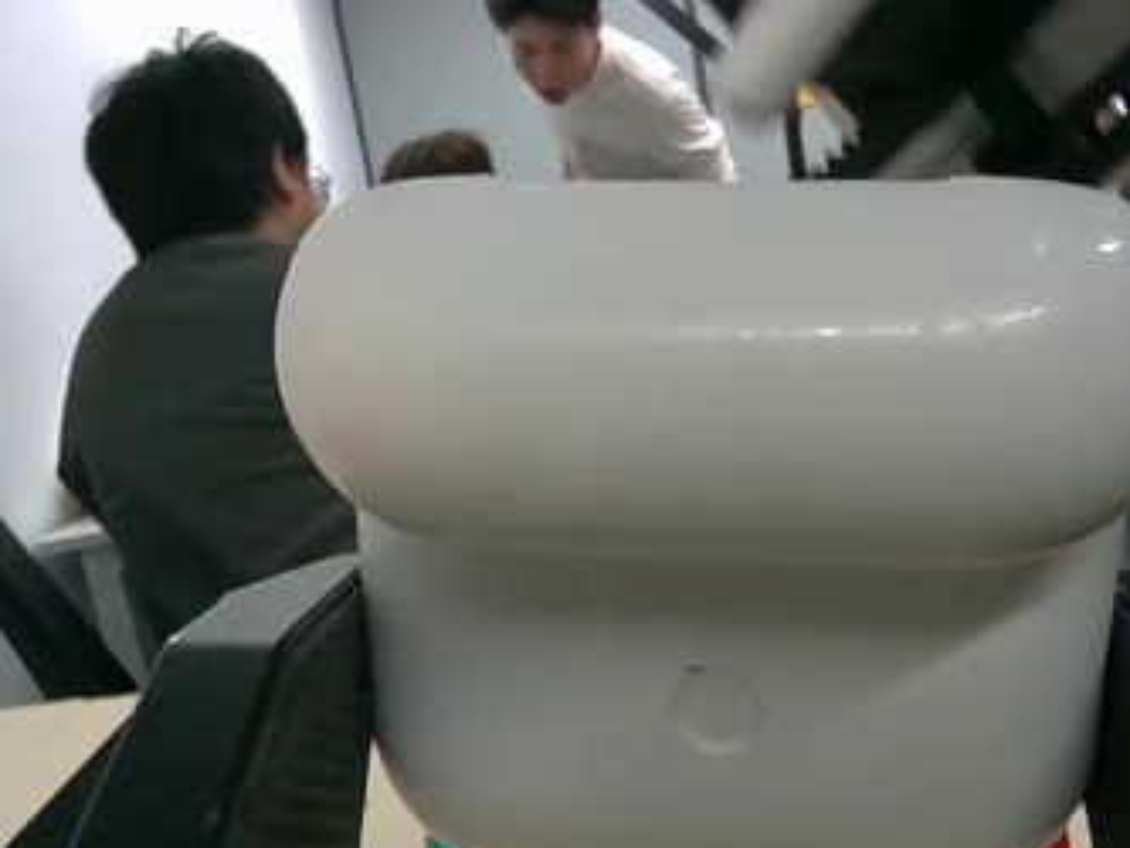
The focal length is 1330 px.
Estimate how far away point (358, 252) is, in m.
0.082
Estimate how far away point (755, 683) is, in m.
0.087
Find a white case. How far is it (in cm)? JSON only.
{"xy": [734, 554], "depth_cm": 8.0}
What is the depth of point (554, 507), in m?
0.080
